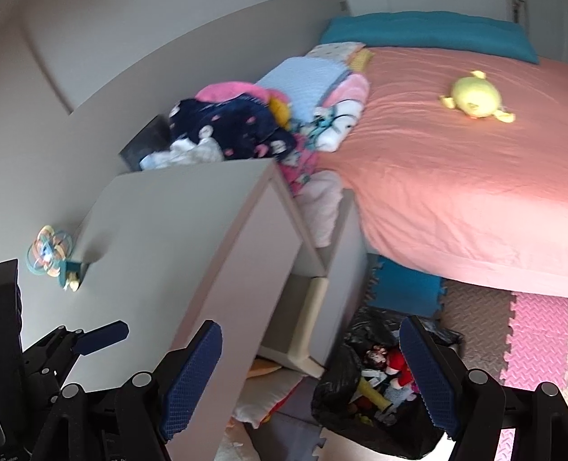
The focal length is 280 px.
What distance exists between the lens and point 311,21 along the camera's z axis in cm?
134.3

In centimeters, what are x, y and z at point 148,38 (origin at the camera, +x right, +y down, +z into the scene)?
(-40.2, -55.6, 58.1)

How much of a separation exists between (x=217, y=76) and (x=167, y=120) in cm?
28.1

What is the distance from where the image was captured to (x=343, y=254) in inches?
27.10

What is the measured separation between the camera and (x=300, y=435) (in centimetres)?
70.9

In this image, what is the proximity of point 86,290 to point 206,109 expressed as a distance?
493 millimetres

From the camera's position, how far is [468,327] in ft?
2.353

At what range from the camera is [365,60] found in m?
1.162

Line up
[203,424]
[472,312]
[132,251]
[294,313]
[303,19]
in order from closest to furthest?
[203,424], [132,251], [294,313], [472,312], [303,19]

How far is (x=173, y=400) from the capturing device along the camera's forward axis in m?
0.067

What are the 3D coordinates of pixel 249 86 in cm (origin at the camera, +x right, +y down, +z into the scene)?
(-9.8, -37.8, 64.9)

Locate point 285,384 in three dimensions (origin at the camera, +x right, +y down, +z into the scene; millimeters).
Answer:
(-5, 478, 761)

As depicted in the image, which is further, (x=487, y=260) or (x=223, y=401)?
(x=487, y=260)

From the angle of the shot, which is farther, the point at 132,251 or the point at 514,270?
the point at 514,270

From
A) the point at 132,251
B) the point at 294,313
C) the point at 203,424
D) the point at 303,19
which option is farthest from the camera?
the point at 303,19

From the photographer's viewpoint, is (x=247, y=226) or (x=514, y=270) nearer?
(x=247, y=226)

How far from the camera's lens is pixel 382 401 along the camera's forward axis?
25.57 inches

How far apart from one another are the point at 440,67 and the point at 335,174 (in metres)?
0.911

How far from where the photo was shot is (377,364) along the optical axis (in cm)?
71.8

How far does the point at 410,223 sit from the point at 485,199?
0.226 meters

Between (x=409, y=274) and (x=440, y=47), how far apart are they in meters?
1.349

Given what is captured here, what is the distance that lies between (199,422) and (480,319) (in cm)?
88.2

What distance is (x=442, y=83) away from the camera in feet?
2.894
